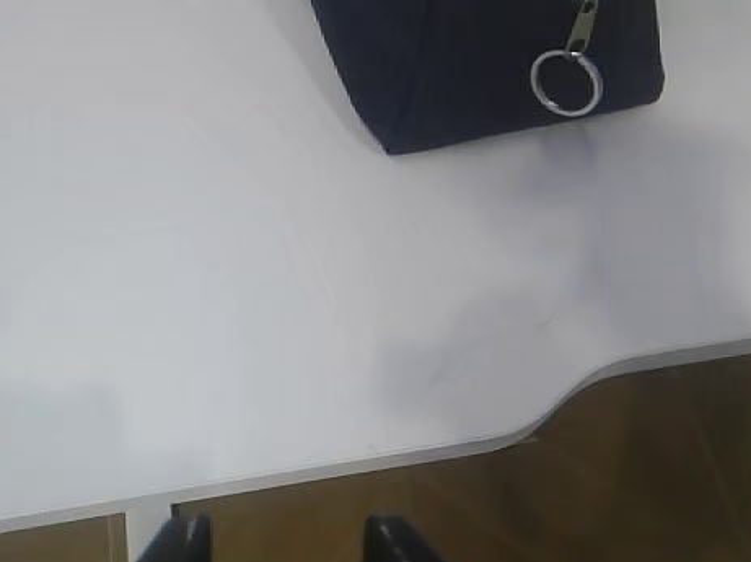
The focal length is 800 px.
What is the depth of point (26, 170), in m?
0.41
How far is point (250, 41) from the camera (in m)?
0.44
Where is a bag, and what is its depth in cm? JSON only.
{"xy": [437, 72], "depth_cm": 34.8}
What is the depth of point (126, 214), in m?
0.39
